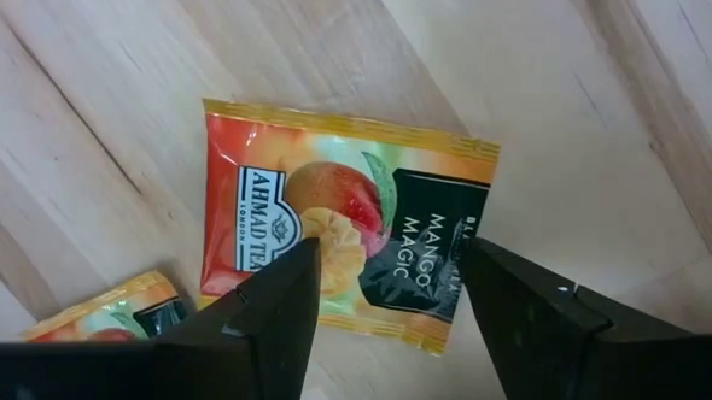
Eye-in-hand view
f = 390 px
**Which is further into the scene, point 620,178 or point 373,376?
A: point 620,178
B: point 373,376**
B

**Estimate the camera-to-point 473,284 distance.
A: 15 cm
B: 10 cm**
B

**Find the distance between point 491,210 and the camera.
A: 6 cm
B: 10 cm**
B

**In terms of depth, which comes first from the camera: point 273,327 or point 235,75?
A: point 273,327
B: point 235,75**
A

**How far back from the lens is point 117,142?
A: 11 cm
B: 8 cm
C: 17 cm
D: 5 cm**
A

